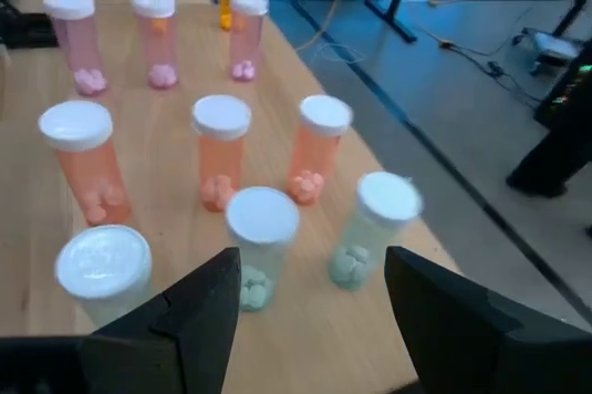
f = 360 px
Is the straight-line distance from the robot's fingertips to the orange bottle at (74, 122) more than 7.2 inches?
No.
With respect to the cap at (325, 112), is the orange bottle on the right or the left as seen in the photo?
Left.
